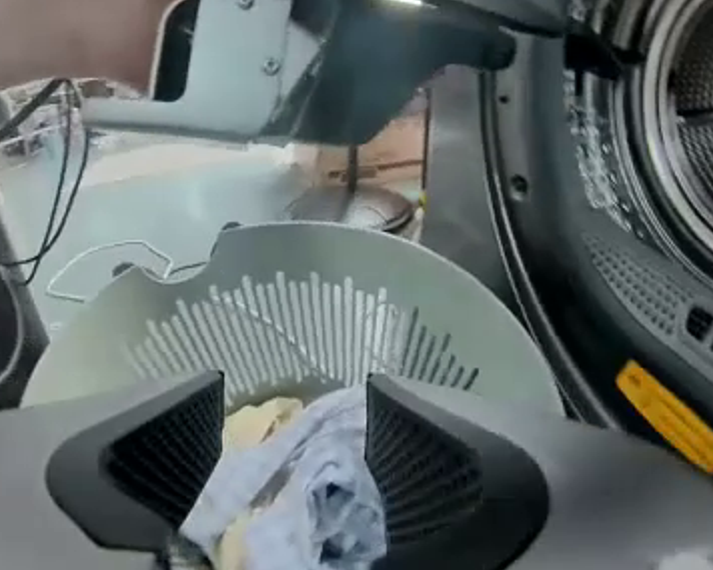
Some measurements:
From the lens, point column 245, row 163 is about 1.422m away.
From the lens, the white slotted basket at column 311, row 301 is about 0.349m away.
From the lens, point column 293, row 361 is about 0.395m away.
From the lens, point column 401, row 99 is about 0.122m away.
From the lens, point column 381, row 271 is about 0.297m away.
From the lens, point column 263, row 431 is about 0.372m away.
